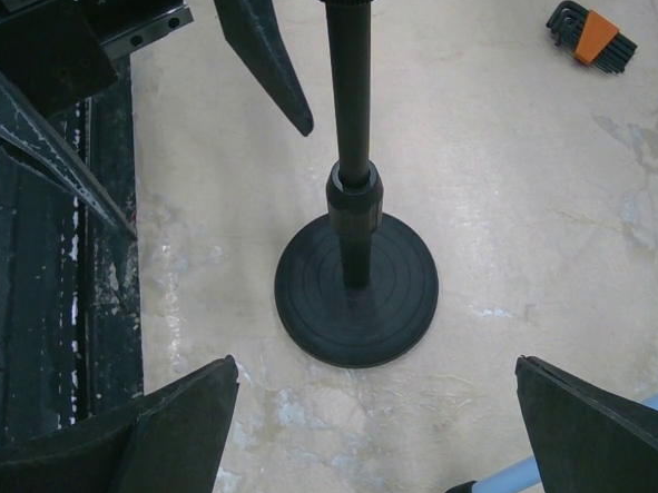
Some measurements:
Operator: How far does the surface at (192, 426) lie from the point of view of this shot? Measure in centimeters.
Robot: 11.3 centimeters.
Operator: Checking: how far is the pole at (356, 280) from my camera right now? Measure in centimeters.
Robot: Somewhere near 29.5 centimeters.
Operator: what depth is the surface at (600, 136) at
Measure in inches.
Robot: It's 14.4 inches away.
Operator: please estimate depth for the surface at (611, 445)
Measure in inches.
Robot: Maybe 3.2 inches.
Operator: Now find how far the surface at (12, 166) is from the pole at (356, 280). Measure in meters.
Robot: I get 0.272 meters.
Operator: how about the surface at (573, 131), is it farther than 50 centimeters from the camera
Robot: No
